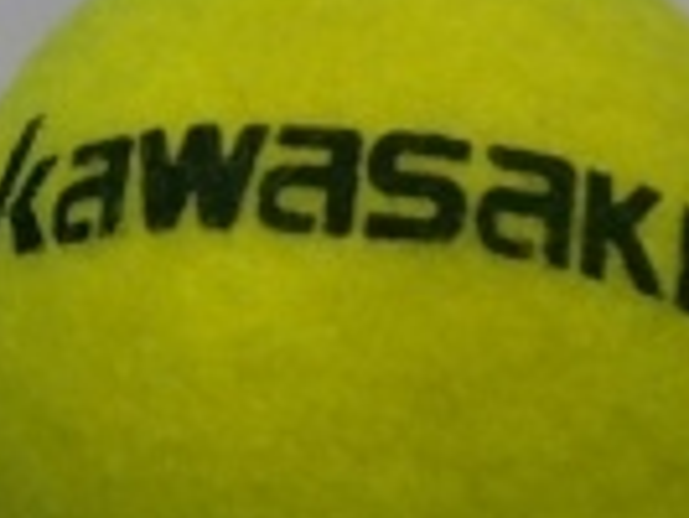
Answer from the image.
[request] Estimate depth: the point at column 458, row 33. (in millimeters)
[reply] 64
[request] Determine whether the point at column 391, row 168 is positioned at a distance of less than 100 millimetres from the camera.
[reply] yes
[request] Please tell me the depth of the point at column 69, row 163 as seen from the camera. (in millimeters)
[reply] 65
